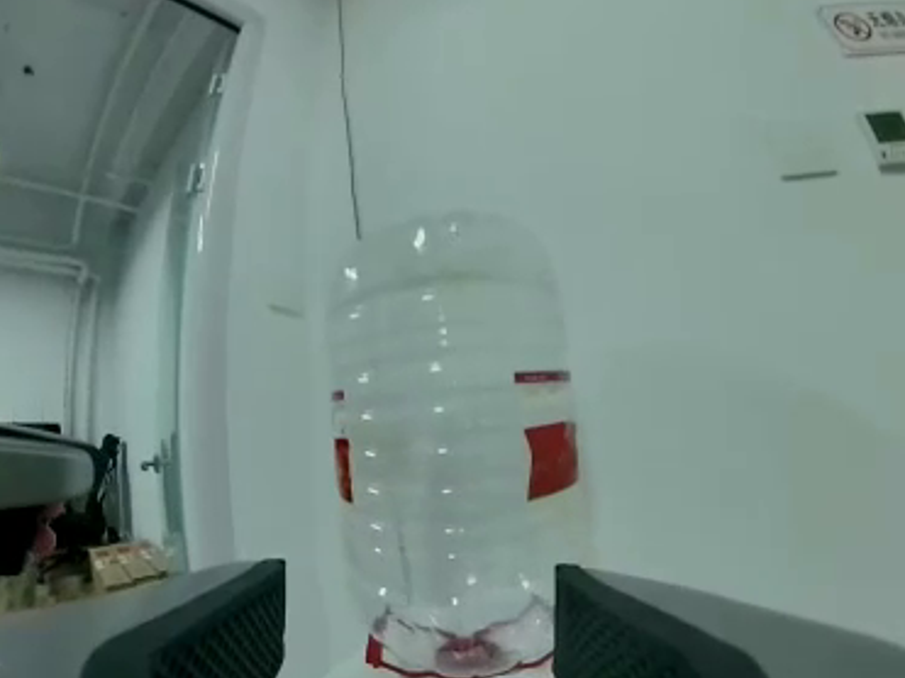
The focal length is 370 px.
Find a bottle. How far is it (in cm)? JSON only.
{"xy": [452, 406], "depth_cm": 27.1}
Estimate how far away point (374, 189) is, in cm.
76.9
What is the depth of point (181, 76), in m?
1.748
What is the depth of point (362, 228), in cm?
78.5
